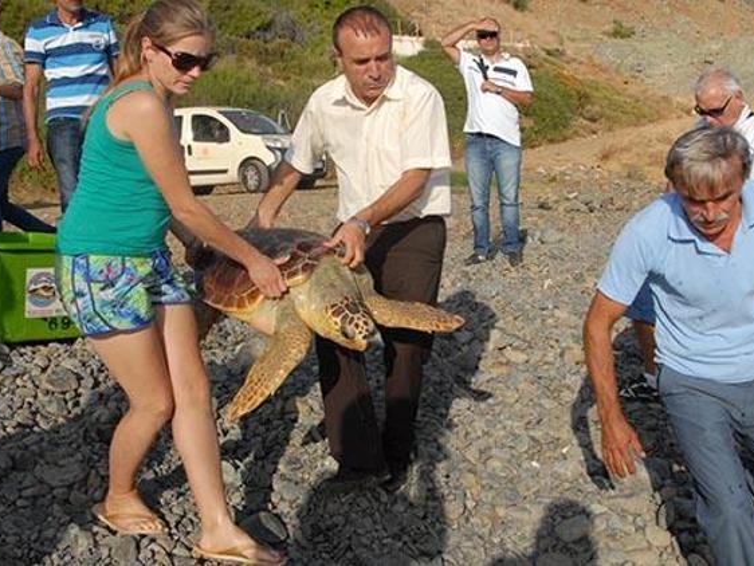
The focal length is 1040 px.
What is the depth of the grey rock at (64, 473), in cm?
452.3
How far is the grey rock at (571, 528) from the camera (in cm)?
465.6
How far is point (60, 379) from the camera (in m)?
5.54
